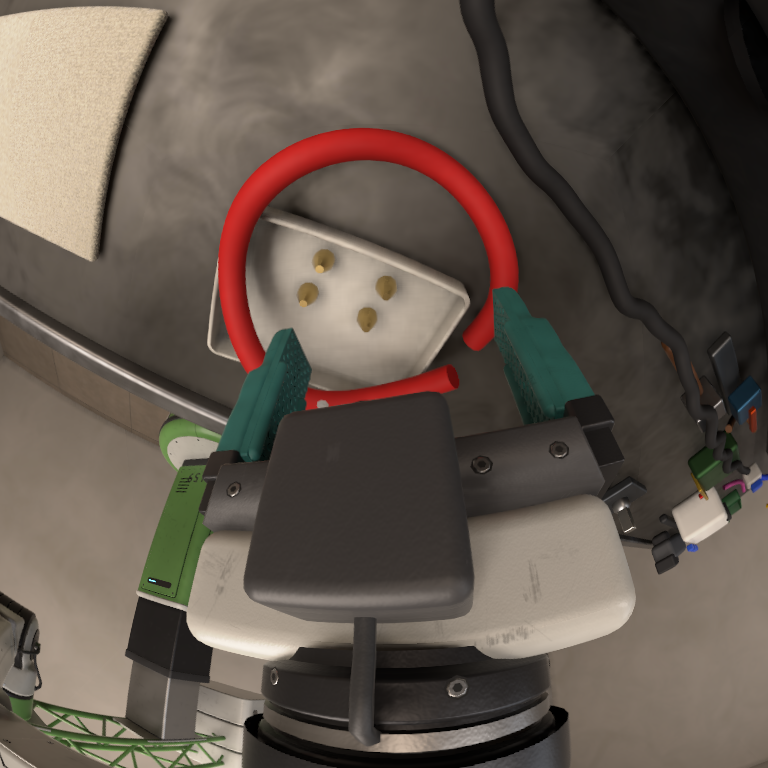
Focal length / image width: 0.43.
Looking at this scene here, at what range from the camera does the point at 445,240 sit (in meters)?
0.219

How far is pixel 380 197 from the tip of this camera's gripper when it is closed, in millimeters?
109

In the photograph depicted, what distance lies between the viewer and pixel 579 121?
0.485ft

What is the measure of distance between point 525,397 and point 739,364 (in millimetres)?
497

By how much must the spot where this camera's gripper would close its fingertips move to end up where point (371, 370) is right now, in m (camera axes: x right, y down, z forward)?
(-0.017, 0.013, 0.142)

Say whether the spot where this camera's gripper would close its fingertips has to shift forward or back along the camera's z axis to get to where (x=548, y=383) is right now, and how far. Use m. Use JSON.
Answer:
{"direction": "back", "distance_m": 0.064}

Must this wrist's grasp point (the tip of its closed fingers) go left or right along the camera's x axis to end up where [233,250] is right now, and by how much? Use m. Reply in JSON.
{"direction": "left", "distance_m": 0.100}

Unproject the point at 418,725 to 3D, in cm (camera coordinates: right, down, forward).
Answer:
(0.5, 5.0, 3.0)

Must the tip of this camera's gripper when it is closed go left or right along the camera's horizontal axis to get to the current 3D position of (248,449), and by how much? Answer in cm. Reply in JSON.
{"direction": "left", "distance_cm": 5.0}

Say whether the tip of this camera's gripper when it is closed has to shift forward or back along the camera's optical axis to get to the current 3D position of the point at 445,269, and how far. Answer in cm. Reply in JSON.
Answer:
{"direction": "forward", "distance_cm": 7.8}

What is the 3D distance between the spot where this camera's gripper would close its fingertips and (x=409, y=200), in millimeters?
108

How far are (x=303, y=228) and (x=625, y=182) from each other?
24.2 cm

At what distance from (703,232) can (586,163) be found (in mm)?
154

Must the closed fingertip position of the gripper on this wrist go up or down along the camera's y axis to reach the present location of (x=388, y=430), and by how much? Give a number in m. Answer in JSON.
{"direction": "down", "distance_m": 0.033}

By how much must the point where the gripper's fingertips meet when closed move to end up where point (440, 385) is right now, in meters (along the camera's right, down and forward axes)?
(0.037, 0.027, 0.092)

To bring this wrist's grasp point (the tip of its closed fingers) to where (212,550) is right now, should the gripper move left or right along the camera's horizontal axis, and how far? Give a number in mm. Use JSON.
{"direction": "left", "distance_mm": 45}

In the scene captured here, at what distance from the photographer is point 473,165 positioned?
0.181 metres

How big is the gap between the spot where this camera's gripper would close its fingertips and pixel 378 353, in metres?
0.129

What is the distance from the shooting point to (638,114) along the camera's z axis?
131 mm

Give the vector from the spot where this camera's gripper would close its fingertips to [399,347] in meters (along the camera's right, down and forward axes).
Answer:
(0.008, -0.006, 0.124)
